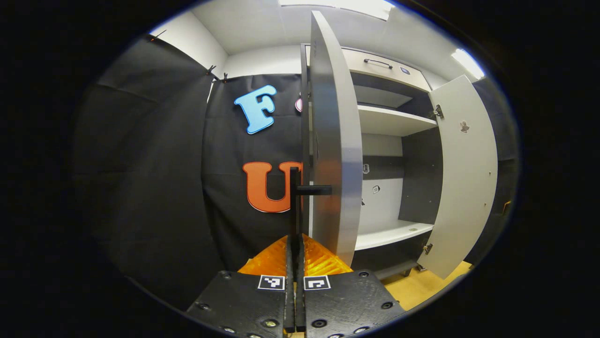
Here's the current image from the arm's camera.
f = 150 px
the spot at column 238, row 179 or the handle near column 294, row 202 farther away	The spot at column 238, row 179
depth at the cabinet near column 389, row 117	35.1 cm
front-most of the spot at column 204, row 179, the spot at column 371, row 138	The spot at column 371, row 138
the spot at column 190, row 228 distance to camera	58.3 cm
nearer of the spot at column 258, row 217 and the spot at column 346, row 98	The spot at column 346, row 98
